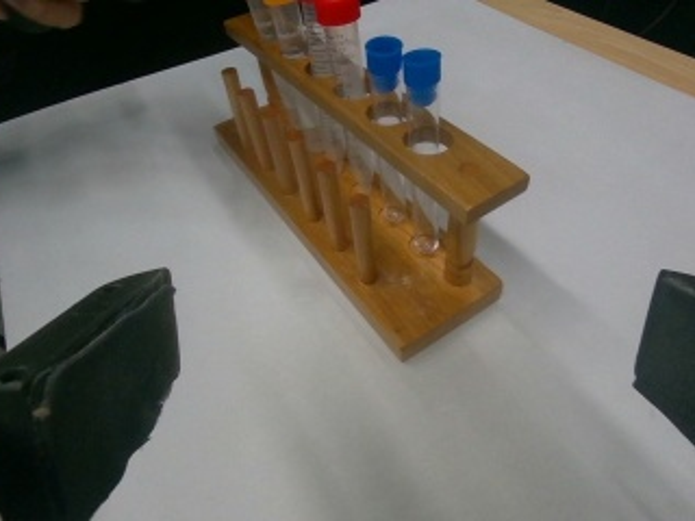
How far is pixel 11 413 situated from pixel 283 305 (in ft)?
0.697

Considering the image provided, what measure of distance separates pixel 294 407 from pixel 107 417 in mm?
166

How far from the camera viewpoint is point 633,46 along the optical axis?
46.2 cm

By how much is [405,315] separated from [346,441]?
0.066m

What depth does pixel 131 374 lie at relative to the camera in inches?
2.86

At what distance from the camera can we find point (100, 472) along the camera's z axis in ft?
0.215

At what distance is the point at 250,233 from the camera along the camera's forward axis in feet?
1.006

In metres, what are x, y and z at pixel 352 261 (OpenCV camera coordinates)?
(0.003, 0.001, 0.262)

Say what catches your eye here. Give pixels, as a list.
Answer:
- rack (365, 185)

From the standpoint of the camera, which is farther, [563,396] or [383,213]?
[383,213]

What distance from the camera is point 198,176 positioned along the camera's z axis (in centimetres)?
35.2

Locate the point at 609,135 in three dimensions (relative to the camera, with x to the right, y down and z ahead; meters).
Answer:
(0.192, -0.092, 0.341)

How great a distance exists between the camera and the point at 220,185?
34.2cm

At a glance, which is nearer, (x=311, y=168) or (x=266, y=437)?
(x=266, y=437)

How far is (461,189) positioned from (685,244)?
17.1cm

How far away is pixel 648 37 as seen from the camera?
1274 millimetres

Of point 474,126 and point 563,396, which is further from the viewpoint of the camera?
point 474,126

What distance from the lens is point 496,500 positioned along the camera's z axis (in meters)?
0.191
